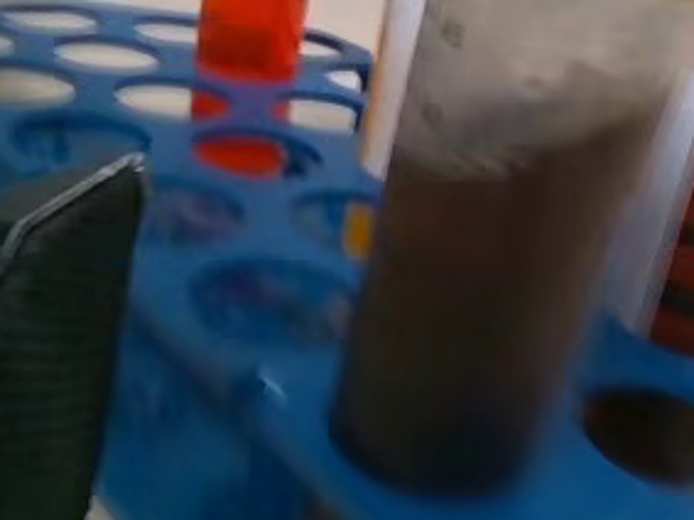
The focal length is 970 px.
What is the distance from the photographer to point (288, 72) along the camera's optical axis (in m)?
0.269

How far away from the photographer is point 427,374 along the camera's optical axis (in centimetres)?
12.0

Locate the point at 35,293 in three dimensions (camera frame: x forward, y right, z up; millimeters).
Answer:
(73, -23, -2)

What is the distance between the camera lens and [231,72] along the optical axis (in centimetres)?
26.4

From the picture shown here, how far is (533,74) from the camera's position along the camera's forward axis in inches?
3.93

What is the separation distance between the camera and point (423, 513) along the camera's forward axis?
0.123m

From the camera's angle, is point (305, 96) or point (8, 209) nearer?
point (8, 209)

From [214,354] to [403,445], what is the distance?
3.2 centimetres

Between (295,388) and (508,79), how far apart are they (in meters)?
0.057

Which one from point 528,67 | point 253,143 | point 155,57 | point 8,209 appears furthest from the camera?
point 155,57

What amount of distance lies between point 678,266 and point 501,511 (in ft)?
0.195

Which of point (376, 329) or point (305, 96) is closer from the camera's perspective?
point (376, 329)

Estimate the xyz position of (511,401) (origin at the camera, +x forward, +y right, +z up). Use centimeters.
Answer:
(12.1, 2.0, -1.7)

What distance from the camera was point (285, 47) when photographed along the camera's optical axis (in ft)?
0.871

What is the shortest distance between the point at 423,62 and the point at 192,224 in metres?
0.084

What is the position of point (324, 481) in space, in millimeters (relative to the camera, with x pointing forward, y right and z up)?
(125, -3, -27)

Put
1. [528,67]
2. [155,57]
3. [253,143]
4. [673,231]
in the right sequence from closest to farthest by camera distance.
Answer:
1. [528,67]
2. [673,231]
3. [253,143]
4. [155,57]

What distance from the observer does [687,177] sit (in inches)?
6.22

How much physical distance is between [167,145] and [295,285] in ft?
0.184

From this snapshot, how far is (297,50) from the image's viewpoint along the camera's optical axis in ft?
0.889

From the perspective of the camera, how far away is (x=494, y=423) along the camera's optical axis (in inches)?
4.80

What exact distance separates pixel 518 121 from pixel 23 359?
5.6 centimetres
